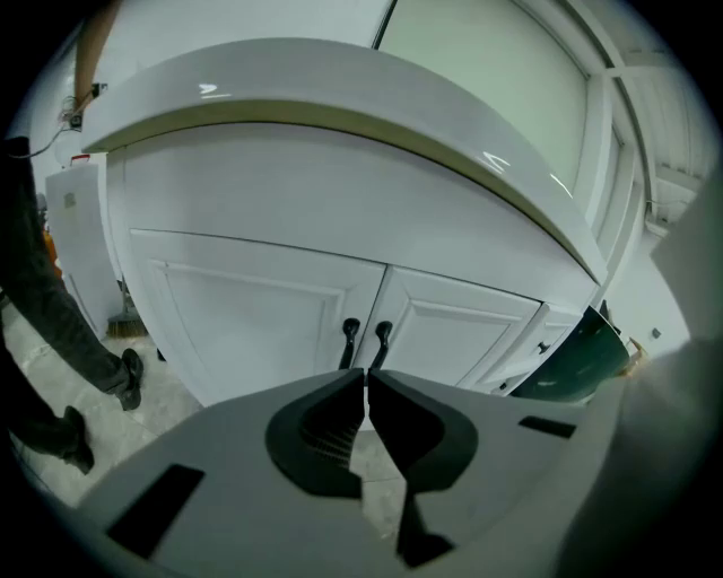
**Using depth, how far is the point at (400, 254) from the cabinet doors at (254, 327)? Answer in a sentence.**
The estimated distance from the cabinet doors at (254, 327) to the point at (400, 254) is 175 millimeters.

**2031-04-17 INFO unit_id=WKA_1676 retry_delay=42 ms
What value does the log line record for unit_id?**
WKA_1676

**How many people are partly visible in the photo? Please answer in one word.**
One

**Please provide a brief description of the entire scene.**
A wide-angle view shows a gripper with dark fingers in front of a white cabinet with black handles. A person in dark trousers and dark shoes stands at the left, near a broom on a pale floor. A dark green object is visible to the right of the cabinet.

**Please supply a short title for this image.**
Gripper Facing a White Cabinet

